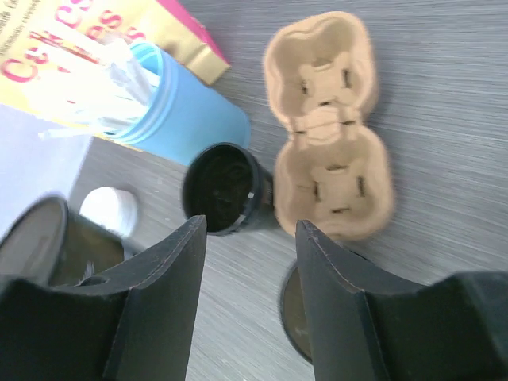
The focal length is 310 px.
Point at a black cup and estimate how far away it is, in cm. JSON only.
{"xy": [228, 188], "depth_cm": 35.5}
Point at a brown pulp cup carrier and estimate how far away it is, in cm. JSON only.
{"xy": [332, 178], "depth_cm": 32.3}
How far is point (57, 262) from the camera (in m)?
0.131
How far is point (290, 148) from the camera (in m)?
0.309
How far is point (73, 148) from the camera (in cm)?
67.7
